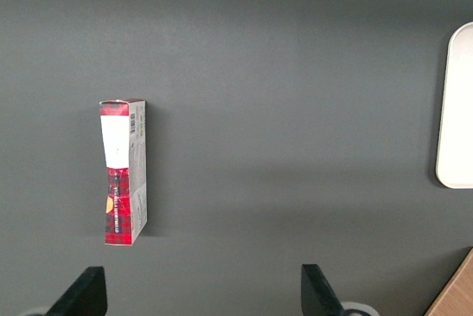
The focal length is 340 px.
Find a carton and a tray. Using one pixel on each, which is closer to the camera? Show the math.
Carton: at (124, 174), depth ~ 44.4 cm
Tray: at (469, 106), depth ~ 52.9 cm
Compare the depths: 44.4 < 52.9
Closer to the camera: carton
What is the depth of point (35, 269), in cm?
56.9
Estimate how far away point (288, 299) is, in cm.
59.1
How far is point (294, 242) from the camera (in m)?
0.567
